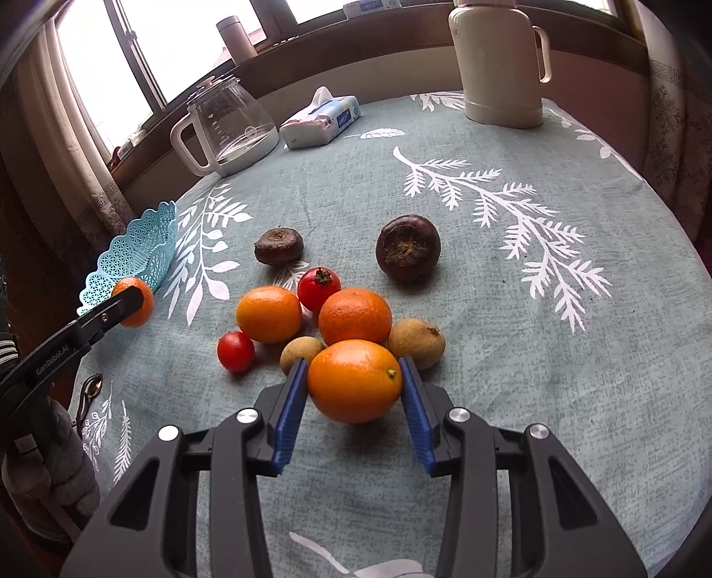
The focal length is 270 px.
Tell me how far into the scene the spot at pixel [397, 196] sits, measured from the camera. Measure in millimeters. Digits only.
237
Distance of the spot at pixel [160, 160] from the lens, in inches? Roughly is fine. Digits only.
27
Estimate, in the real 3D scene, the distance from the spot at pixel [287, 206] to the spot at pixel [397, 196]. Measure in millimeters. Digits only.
125
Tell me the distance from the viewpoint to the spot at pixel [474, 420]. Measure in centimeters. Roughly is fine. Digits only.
7
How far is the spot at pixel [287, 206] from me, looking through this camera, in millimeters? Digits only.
288
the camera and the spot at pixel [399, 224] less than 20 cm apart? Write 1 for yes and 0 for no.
1
